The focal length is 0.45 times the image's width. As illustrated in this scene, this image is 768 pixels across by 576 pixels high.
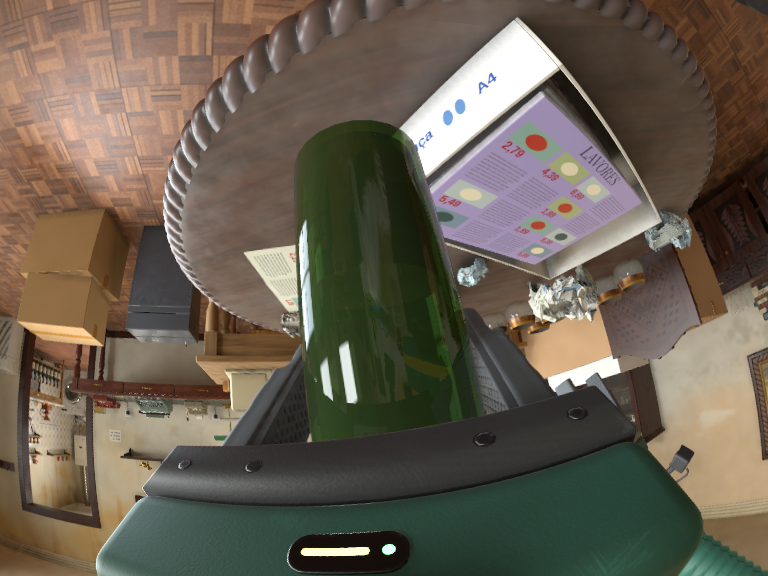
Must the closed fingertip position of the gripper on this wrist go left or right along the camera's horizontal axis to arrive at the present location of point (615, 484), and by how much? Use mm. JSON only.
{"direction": "right", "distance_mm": 33}

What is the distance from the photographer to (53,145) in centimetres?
86.4

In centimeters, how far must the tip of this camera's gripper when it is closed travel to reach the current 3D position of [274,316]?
70.0

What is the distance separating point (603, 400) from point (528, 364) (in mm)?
45

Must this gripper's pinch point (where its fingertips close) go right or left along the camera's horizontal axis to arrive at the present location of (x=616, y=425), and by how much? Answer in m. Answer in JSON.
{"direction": "right", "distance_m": 0.042}

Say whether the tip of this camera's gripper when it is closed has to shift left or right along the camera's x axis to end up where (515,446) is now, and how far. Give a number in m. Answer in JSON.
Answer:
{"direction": "right", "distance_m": 0.021}

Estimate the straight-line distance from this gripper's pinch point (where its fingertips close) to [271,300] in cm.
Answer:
60.2

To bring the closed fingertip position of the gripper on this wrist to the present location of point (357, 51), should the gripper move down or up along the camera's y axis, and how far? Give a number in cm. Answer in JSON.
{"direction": "up", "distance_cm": 23.7}

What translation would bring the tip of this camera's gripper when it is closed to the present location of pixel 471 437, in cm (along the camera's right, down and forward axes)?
(1.4, 0.0, -12.0)

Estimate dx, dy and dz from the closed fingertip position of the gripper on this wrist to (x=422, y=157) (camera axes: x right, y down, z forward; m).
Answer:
(0.032, -0.153, 0.121)

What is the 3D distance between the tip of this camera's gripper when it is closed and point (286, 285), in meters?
0.522

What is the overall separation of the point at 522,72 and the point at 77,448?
7.839 metres

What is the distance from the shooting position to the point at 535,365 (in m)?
1.682

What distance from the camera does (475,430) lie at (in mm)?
65

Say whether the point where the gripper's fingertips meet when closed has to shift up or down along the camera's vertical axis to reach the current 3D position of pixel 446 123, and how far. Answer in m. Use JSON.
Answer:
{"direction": "up", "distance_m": 0.179}

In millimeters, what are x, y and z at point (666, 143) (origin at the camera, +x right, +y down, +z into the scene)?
(431, -221, 363)

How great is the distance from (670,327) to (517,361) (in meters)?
1.282

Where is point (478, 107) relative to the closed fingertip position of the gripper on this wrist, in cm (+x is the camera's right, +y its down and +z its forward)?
(7.5, -18.1, 6.8)

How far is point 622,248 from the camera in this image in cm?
70.4

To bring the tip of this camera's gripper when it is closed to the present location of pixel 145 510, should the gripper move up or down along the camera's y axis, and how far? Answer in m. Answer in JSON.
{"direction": "down", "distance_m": 0.017}
